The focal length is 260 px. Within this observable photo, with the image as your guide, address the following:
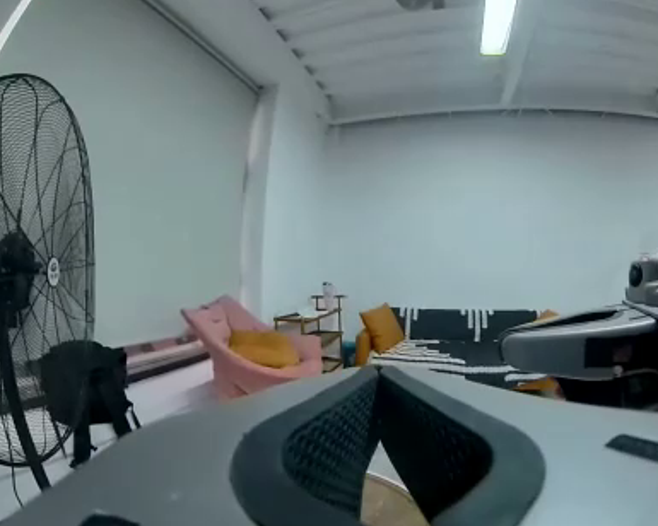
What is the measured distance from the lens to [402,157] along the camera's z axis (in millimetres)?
2541

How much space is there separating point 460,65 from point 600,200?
198.1 centimetres

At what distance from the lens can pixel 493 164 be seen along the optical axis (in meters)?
2.15

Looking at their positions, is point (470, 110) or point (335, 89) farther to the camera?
point (335, 89)

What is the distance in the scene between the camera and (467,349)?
1903 millimetres

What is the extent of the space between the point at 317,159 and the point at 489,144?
1.85 metres

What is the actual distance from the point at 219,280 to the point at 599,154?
3.75 m

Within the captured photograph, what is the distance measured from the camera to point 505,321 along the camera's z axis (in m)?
2.00

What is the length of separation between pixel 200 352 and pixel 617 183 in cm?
408.5

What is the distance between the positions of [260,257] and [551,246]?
261.4 centimetres

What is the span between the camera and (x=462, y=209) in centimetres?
228.1

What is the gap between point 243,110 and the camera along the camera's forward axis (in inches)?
75.88

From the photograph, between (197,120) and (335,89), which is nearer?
(197,120)

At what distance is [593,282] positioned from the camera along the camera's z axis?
1.70 meters

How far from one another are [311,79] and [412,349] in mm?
2769

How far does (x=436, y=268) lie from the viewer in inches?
93.67

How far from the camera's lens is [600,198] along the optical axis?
1651 mm

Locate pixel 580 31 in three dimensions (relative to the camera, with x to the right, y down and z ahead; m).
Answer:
(1.842, -1.787, 0.915)

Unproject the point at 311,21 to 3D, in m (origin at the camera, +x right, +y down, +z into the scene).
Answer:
(-0.226, -1.890, 1.567)

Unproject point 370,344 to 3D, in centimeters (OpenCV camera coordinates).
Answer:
(31.9, 66.7, 205.3)

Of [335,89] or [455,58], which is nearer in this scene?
[455,58]
